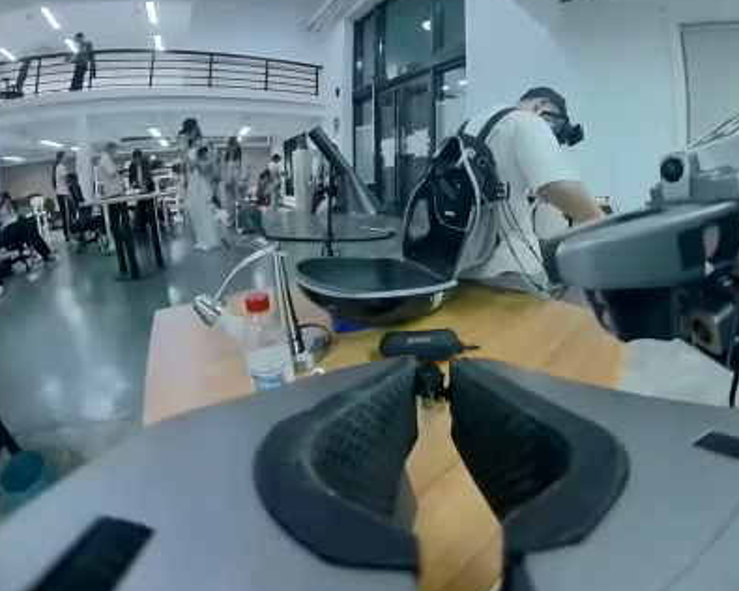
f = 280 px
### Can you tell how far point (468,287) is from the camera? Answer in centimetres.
Roughly 90.8 cm

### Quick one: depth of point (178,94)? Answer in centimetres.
Roughly 404.1 cm

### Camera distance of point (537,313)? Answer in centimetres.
Roughly 70.9 cm

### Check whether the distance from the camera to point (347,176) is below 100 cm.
Yes

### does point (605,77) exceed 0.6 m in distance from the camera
Yes

